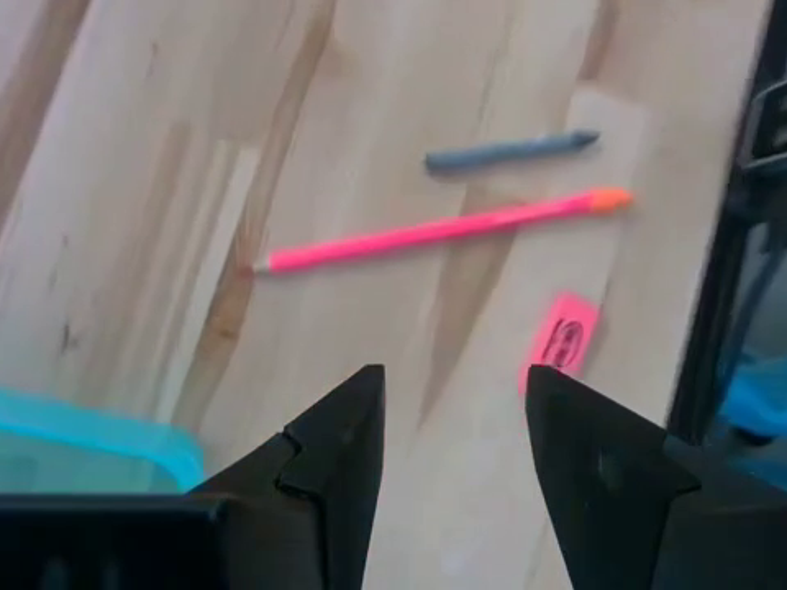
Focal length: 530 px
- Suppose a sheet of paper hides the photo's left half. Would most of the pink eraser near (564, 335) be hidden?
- no
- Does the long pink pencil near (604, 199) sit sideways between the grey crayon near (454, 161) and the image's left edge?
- no
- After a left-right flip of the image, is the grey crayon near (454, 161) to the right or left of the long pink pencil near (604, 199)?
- right
